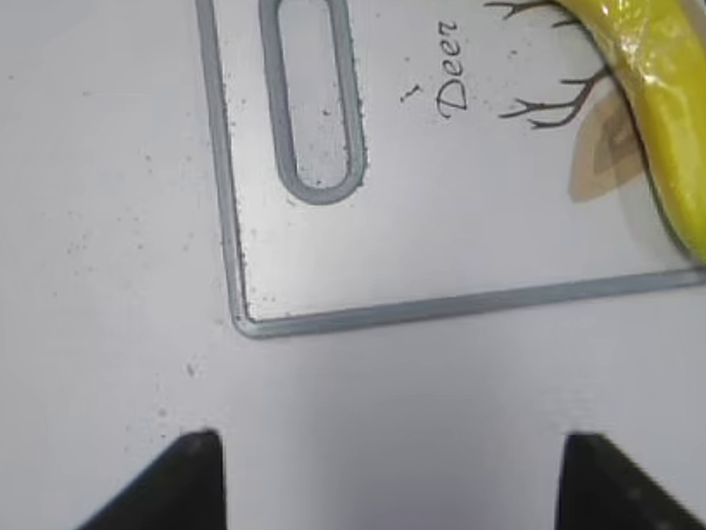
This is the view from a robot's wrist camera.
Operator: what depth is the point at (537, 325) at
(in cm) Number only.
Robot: 38.7
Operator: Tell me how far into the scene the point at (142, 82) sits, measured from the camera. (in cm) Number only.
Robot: 39.7
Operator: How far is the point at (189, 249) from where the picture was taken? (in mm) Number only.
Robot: 391
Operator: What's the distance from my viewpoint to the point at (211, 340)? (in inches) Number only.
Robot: 15.2
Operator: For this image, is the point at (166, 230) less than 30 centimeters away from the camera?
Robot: Nope
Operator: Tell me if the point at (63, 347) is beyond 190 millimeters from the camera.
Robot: Yep
